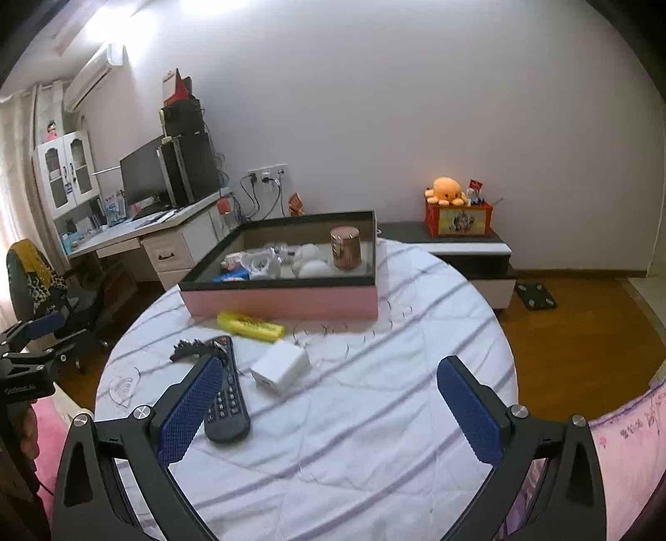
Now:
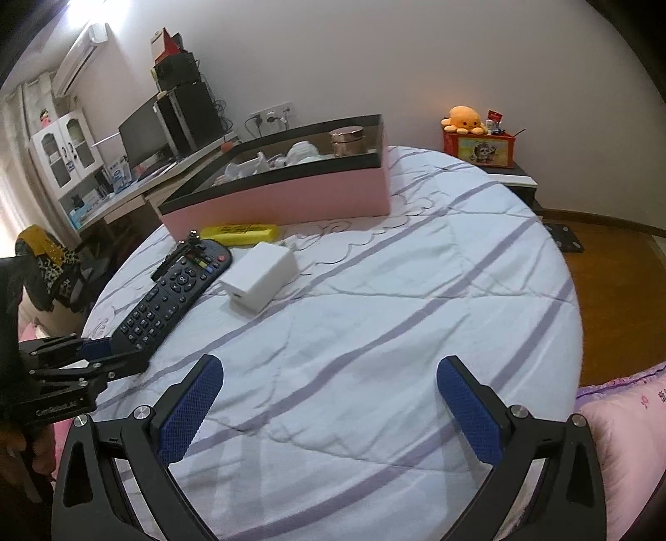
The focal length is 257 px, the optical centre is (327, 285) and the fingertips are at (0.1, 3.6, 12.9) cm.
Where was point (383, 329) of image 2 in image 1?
[373, 412]
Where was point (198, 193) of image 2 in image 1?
[215, 283]
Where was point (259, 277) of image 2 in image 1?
[283, 371]
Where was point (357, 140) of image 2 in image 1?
[353, 240]
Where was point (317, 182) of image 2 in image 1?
[321, 292]
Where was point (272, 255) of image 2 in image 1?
[291, 354]
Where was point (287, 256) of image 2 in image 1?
[302, 356]
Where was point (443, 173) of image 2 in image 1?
[422, 276]
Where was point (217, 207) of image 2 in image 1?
[231, 297]
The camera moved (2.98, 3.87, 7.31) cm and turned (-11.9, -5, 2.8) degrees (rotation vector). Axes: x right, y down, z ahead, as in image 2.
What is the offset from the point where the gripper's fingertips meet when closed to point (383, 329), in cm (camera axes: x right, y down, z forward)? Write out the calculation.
Match in image 1: (373, 412)
Lens distortion: too large to triangulate
Depth by eye ~ 13.9 cm
Right of the camera = (x - centre x) * depth / focal length = (383 - 327) * 13.9 / 257 = 3.0 cm
Down from the camera = (y - centre y) * depth / focal length = (329 - 285) * 13.9 / 257 = 2.4 cm
From the fingertips = (right, down, depth) - fingertips = (3.0, 2.4, 13.9) - (0.1, 3.6, 12.9) = (2.9, -1.2, 1.0) cm
Is that point where the fingertips would close? maybe
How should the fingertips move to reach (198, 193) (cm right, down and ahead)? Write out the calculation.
Match in image 1: (215, 283)
Lens distortion: too large to triangulate
Depth by eye ~ 24.4 cm
Right of the camera ~ -14.2 cm
Down from the camera ~ -10.0 cm
From the fingertips = (right, down, depth) - fingertips = (-14.2, -10.0, 24.4) - (0.1, 3.6, 12.9) = (-14.3, -13.6, 11.5) cm
Is that point where the fingertips would close? no
